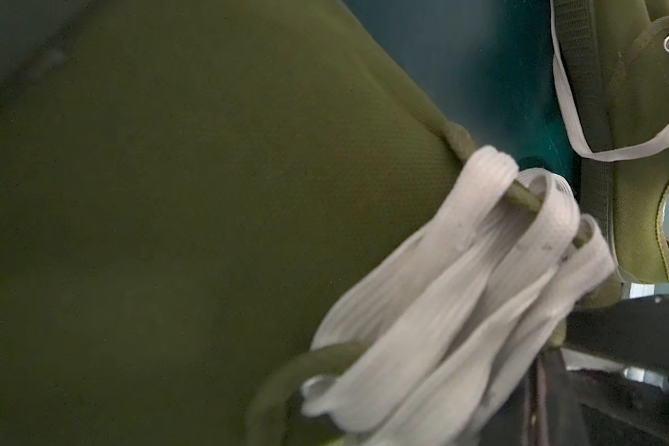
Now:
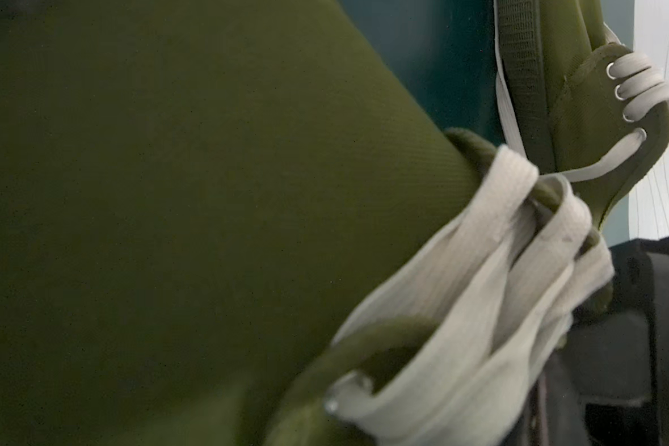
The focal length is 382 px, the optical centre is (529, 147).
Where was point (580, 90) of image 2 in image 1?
[635, 66]
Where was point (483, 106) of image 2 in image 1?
[541, 87]
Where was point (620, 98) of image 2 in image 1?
out of view
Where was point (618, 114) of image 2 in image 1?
out of view
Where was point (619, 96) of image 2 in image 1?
out of view
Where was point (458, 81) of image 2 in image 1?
[514, 62]
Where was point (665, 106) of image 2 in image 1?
out of view
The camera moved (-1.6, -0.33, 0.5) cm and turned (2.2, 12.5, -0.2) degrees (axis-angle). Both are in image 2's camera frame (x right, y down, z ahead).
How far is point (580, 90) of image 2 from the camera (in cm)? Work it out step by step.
Same point in image 1: (635, 66)
Lens distortion: small
Corrected for the turn = (635, 66) rotated by (-2.2, -12.5, 0.2) degrees = (549, 84)
Shift in x = 549 − 580 = -31 px
Pixels from centre = 549 − 529 = 20 px
Depth = (focal length × move right − pixels from centre × move ahead) ÷ shift = (382 × (-1.6) − 20 × 0.5) ÷ (-31) = (-611.2 − 10) ÷ (-31) = -621.2 ÷ (-31) = 20.0 cm
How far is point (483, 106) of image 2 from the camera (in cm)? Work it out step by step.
Same point in image 1: (541, 87)
Lens distortion: small
Corrected for the turn = (541, 87) rotated by (-2.2, -12.5, 0.2) degrees = (457, 101)
Shift in x = 457 − 483 = -26 px
Pixels from centre = 457 − 529 = -72 px
Depth = (focal length × move right − pixels from centre × move ahead) ÷ shift = (382 × (-1.6) − (-72) × 0.5) ÷ (-26) = (-611.2 − (-36)) ÷ (-26) = -575.2 ÷ (-26) = 22.1 cm
